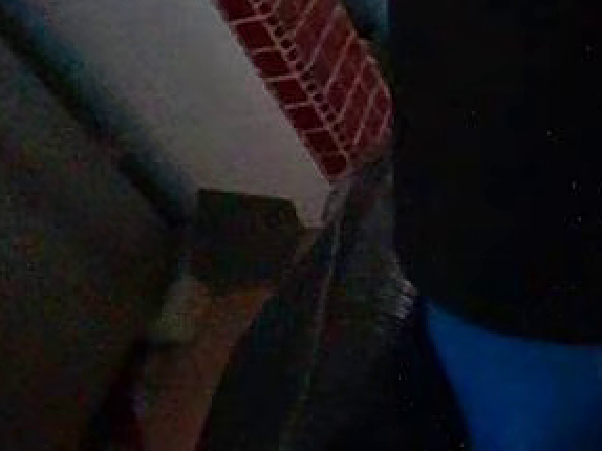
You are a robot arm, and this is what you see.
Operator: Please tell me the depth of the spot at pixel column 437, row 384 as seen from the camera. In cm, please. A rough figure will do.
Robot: Estimated at 6 cm.
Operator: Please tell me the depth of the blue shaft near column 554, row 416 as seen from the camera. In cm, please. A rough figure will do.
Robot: Estimated at 6 cm.
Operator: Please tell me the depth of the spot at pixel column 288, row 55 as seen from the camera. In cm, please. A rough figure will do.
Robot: Estimated at 108 cm.
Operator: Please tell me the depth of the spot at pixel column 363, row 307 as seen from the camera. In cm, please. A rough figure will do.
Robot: Estimated at 6 cm.
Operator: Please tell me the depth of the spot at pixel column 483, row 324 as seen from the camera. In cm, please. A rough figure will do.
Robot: Estimated at 6 cm.
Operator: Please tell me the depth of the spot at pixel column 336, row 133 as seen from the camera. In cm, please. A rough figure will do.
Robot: Estimated at 117 cm.
